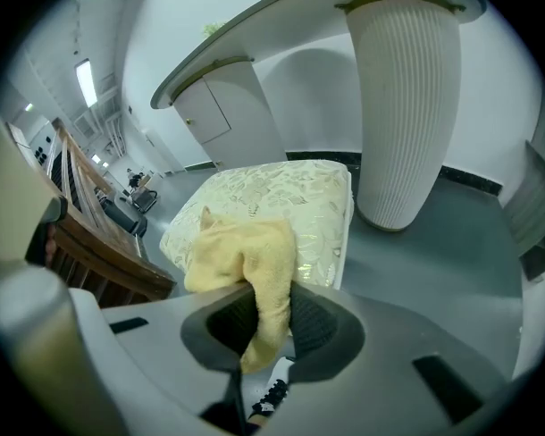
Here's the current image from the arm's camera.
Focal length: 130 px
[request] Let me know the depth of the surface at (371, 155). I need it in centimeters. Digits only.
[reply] 35.8
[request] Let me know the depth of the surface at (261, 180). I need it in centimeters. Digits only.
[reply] 21.9
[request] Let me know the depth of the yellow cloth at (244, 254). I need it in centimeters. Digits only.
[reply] 9.8
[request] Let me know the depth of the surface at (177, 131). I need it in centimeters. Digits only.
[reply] 145.6
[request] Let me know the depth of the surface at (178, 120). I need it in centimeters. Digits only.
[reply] 125.4
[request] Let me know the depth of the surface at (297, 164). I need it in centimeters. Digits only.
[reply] 21.3
